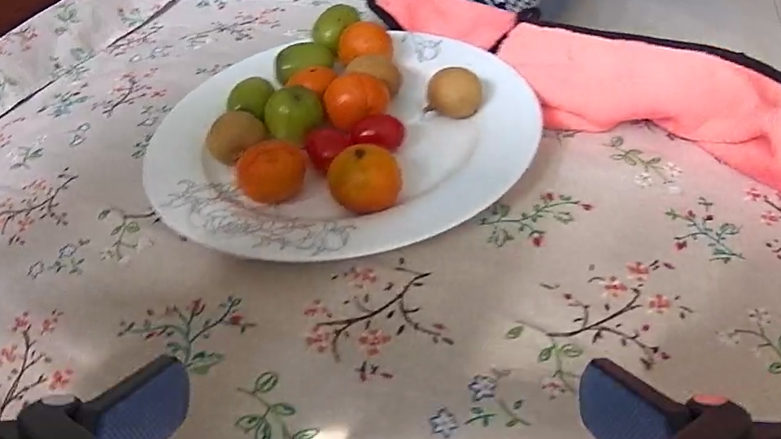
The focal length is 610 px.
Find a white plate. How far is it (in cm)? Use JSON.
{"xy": [456, 167], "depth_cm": 28.0}
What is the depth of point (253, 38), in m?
0.44
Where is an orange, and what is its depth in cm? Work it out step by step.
Position in the image: (361, 175)
Opposite edges: (327, 179), (401, 179)
Size in the image = 401 − 327 = 74 px
Real size ≈ 3.1 cm
Distance from the camera = focal length × real size / size in the image = 610 × 3.1 / 74 = 25.6 cm
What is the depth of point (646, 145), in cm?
30.7
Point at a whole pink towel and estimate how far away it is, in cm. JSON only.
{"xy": [750, 119], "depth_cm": 27.2}
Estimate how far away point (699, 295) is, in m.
0.23
